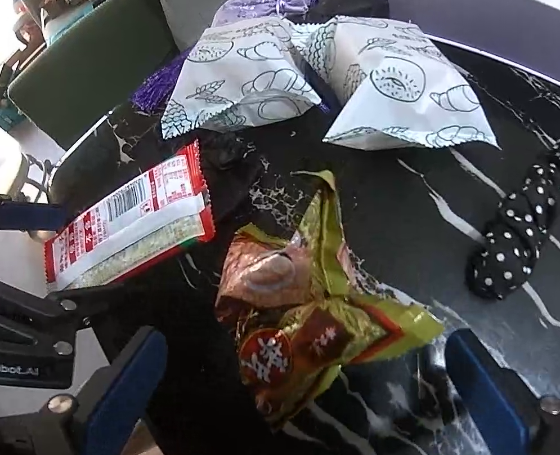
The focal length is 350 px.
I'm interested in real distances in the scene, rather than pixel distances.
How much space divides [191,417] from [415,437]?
97 millimetres

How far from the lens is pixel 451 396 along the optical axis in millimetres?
115

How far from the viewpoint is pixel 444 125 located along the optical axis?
13.5cm

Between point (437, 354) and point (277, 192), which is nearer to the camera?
point (437, 354)

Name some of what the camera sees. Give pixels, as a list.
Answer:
- open lavender box (492, 4)

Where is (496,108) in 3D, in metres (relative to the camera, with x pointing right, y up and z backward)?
(0.131, 0.073, -0.171)

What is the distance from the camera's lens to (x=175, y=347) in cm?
15.2

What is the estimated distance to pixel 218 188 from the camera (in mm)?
183

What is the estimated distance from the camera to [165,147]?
0.682 ft

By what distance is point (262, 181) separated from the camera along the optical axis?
180 mm

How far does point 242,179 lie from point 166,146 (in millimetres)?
64

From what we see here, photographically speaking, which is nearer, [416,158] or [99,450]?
[99,450]

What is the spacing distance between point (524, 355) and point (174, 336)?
0.161 metres

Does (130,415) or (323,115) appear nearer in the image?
(130,415)

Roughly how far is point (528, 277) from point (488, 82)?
0.130 metres

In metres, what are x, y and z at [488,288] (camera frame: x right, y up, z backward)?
(0.090, -0.027, -0.128)

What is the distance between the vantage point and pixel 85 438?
59 millimetres

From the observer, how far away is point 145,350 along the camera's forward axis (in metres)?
0.099
